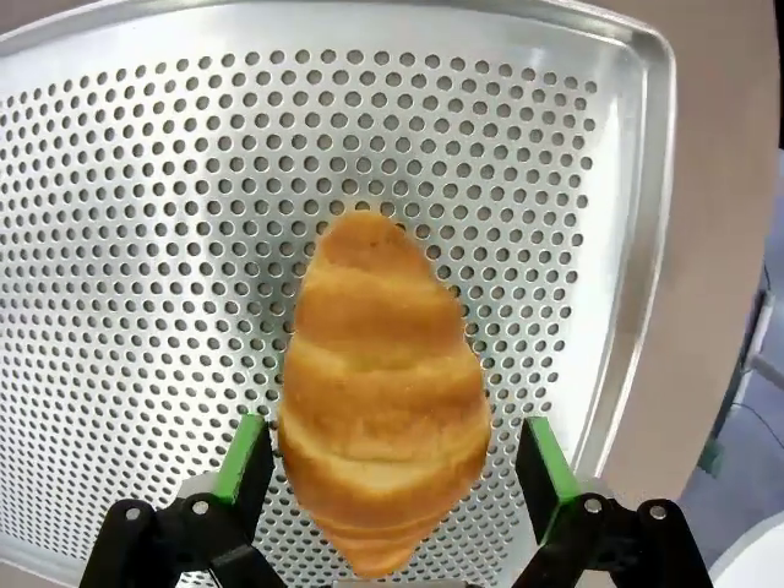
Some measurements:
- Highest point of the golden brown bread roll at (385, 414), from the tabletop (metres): 0.051
